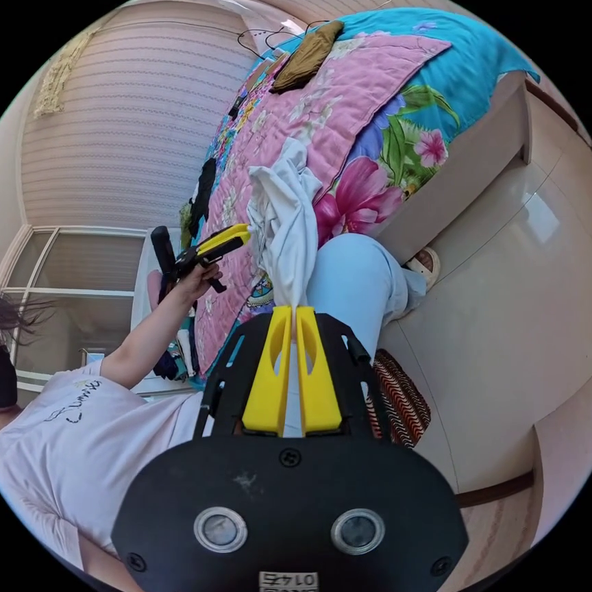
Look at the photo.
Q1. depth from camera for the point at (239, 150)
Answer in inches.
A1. 24.7 inches.

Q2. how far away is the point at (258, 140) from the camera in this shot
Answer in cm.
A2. 51.3 centimetres.

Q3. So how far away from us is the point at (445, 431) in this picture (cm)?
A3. 46.6 centimetres.

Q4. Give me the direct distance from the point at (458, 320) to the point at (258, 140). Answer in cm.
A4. 87.8 centimetres.

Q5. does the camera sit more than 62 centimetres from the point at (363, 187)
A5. No.

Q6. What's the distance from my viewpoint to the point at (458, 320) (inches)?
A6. 19.5 inches.

